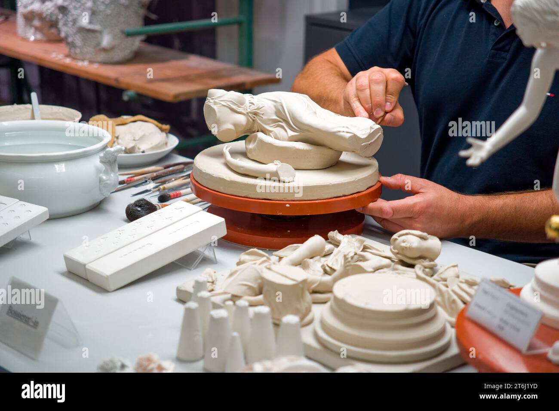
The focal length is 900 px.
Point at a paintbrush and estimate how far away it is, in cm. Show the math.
Position in the image: (154, 168)
Edges: (118, 173), (191, 161)
Span in pixels = sqrt((191 - 118)^2 + (173 - 161)^2) = 74 px
True span ≈ 13.8 cm
Depth = focal length * true span / span in pixels = 900 * 13.8 / 74 = 167.8 cm
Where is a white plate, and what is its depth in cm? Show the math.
Position in the image: (147, 156)
Edges: (118, 166), (178, 143)
Span in pixels = sqrt((178 - 118)^2 + (166 - 143)^2) = 64 px
True span ≈ 12.0 cm
Depth = focal length * true span / span in pixels = 900 * 12.0 / 64 = 168.8 cm
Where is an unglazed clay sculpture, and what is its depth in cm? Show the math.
Position in the image: (288, 121)
Edges: (204, 105), (382, 137)
Span in pixels = sqrt((382 - 204)^2 + (137 - 105)^2) = 181 px
True span ≈ 28.3 cm
Depth = focal length * true span / span in pixels = 900 * 28.3 / 181 = 140.7 cm
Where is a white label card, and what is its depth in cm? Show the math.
Position in the image: (504, 314)
Edges: (474, 294), (533, 335)
Span in pixels = sqrt((533 - 474)^2 + (335 - 294)^2) = 72 px
True span ≈ 8.5 cm
Depth = focal length * true span / span in pixels = 900 * 8.5 / 72 = 106.2 cm
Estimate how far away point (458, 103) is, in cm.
169.3
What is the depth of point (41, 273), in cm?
131.2
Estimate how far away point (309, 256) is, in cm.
129.5
